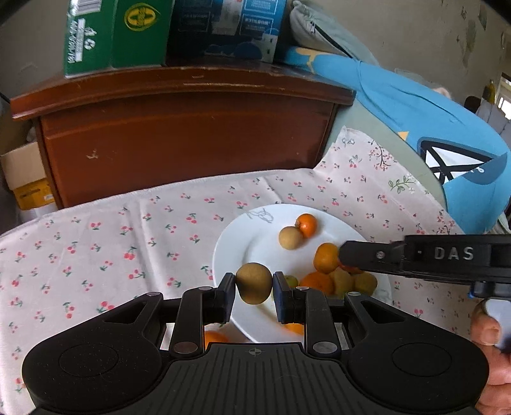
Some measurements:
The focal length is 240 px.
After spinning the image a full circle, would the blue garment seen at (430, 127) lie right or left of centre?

right

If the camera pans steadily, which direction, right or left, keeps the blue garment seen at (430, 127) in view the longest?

right

